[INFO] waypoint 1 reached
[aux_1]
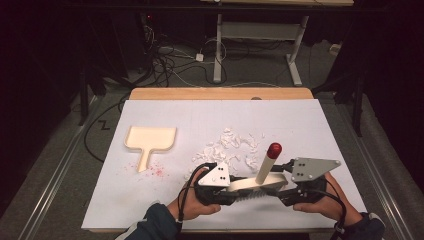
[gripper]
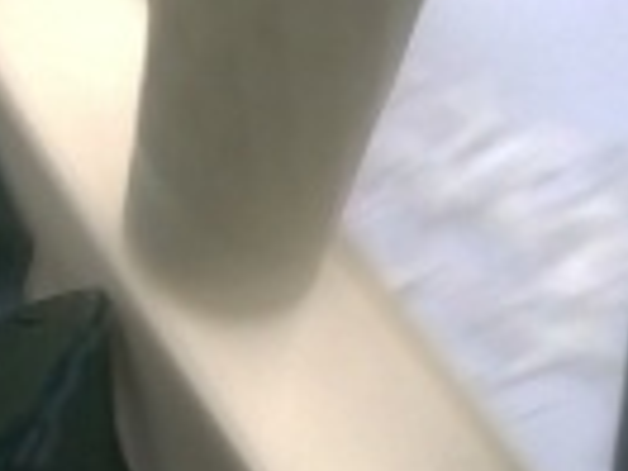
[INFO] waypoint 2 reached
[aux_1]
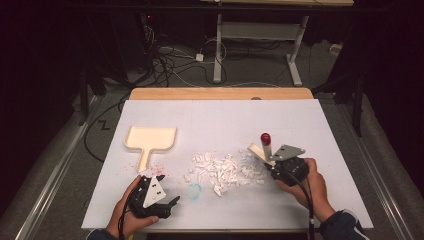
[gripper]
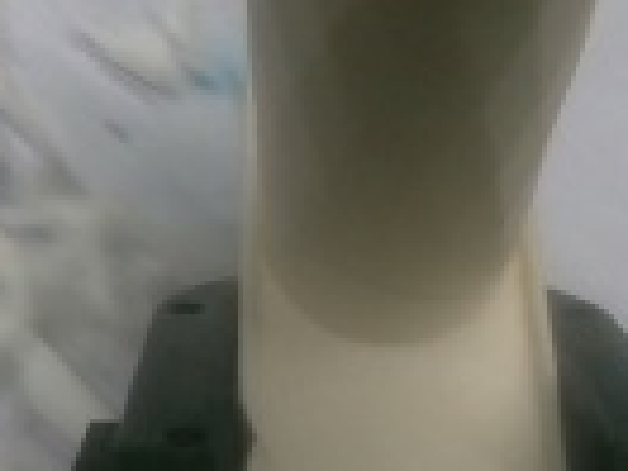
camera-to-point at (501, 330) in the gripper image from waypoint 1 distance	29.3 cm
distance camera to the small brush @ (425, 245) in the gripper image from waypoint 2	9.1 cm
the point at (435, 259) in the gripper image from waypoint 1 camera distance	30.8 cm
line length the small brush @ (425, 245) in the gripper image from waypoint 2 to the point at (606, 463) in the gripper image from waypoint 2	2.4 cm
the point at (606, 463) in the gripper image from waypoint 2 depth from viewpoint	8.0 cm
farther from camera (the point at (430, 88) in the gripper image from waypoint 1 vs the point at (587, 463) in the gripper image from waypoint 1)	The point at (430, 88) in the gripper image from waypoint 1
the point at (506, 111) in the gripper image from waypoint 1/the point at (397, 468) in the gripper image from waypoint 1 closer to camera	The point at (397, 468) in the gripper image from waypoint 1
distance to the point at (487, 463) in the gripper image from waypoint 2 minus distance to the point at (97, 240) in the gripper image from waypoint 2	-8.5 cm
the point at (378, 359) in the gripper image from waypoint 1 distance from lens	9.1 cm
